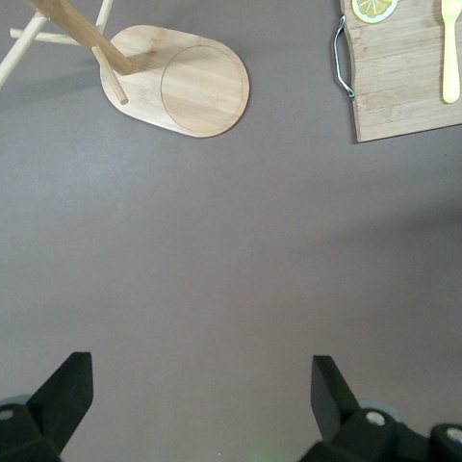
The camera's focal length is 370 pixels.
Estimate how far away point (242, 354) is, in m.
0.622
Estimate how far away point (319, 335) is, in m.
0.612
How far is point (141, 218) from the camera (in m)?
0.586
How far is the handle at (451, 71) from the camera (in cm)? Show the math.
Physical span ≈ 10.3 cm
Endpoints: (451, 23), (451, 102)
Apparent span = 102 − 23 = 79 px
Depth = focal length × physical span ÷ apparent span = 370 × 10.3 ÷ 79 = 48.2 cm
